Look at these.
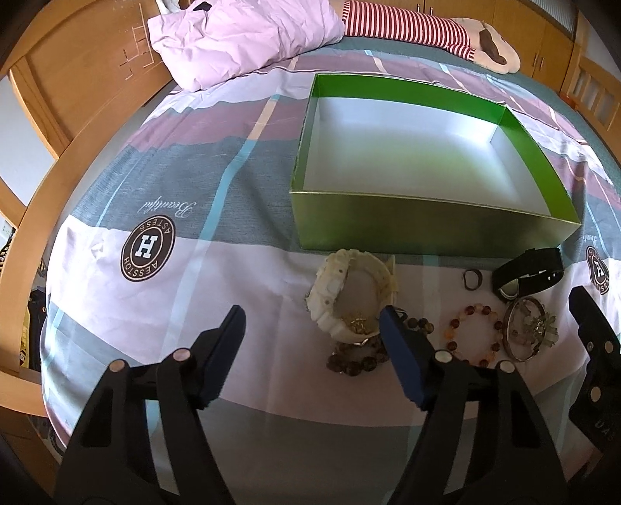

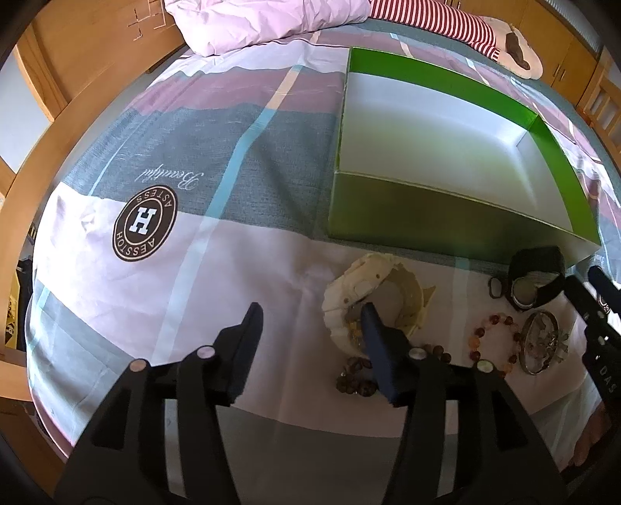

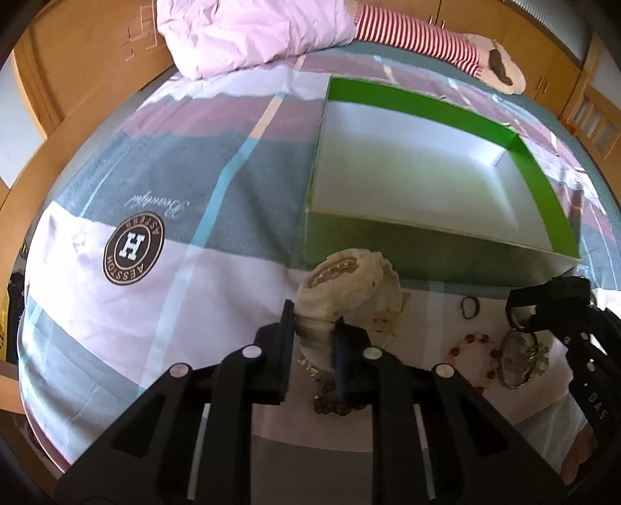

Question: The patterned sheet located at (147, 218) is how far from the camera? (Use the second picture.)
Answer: Approximately 18.5 cm.

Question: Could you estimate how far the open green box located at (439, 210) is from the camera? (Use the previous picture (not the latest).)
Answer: Approximately 11.9 cm.

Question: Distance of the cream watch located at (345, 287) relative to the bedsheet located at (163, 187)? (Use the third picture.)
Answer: Approximately 23.2 cm.

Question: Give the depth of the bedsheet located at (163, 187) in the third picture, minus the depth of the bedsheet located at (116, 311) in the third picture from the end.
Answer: 4.4 cm.

